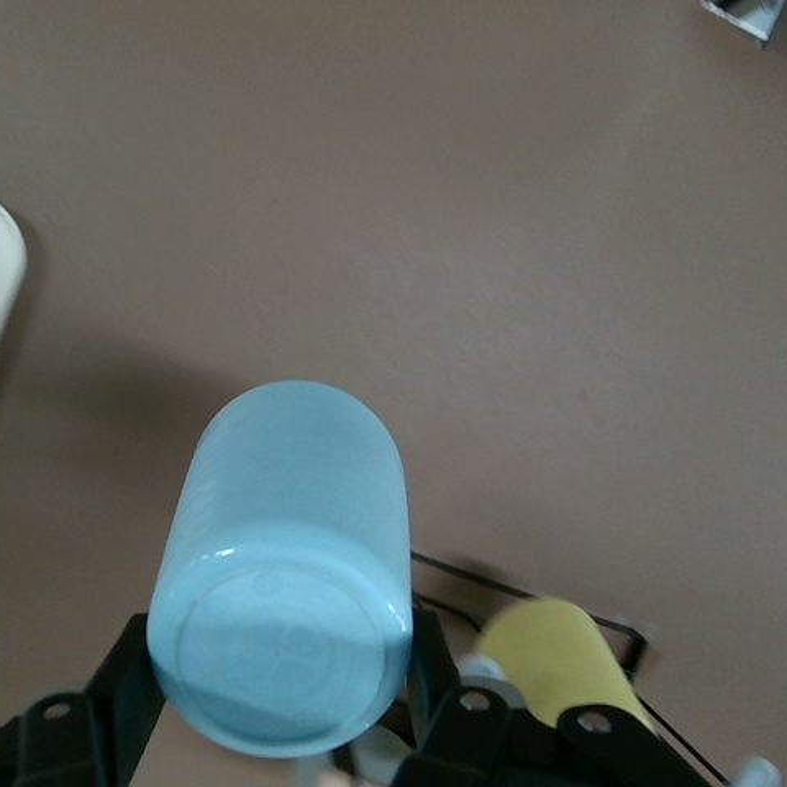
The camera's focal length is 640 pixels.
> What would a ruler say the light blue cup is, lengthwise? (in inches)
I'd put the light blue cup at 4.0 inches.
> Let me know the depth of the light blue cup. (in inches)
5.2 inches.
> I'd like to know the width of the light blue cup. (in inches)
Approximately 2.1 inches.
